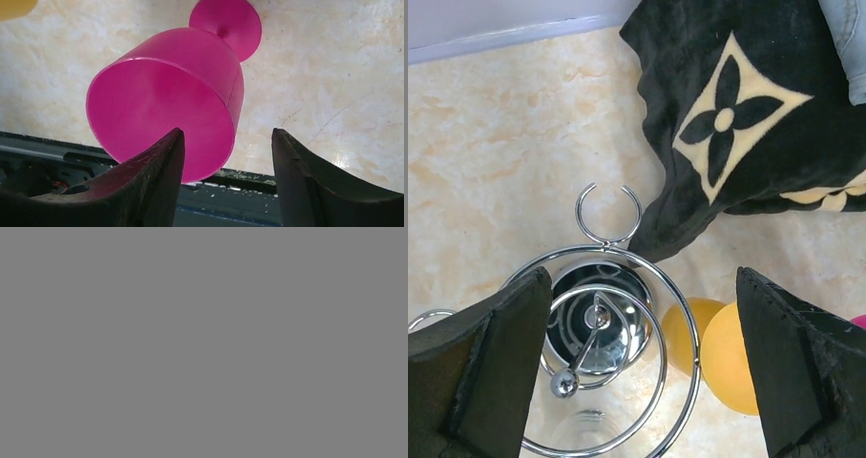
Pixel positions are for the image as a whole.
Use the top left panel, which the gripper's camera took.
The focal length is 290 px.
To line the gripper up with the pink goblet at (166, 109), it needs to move 2 inches left.
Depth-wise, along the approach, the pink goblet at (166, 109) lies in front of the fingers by 2 inches.
